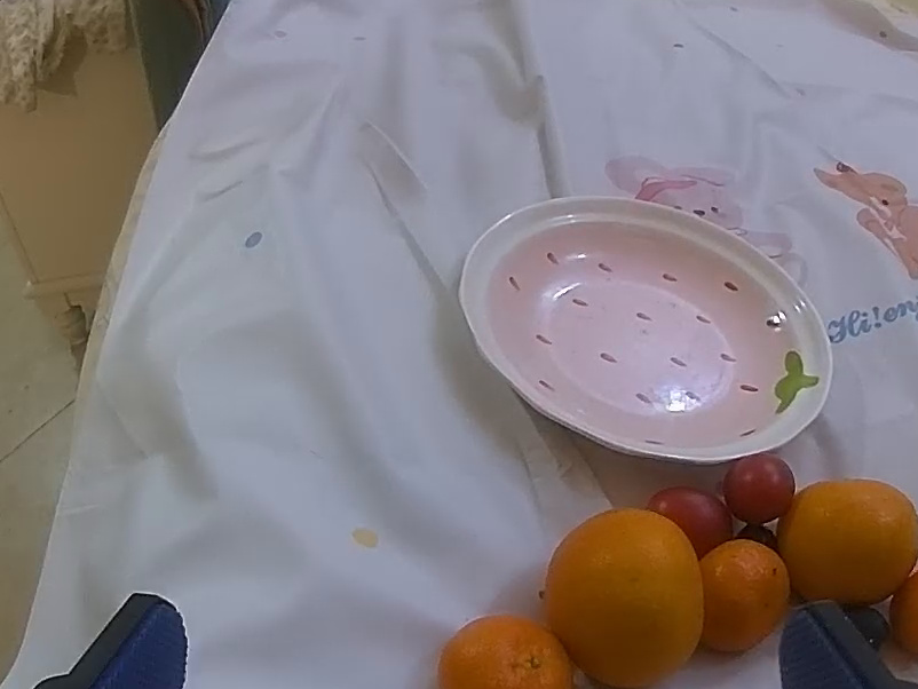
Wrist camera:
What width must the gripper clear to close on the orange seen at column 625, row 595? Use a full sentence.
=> The orange seen at column 625, row 595 has a width of 5.3 centimeters.
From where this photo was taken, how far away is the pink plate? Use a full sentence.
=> The pink plate appears at a camera distance of 38.2 centimeters.
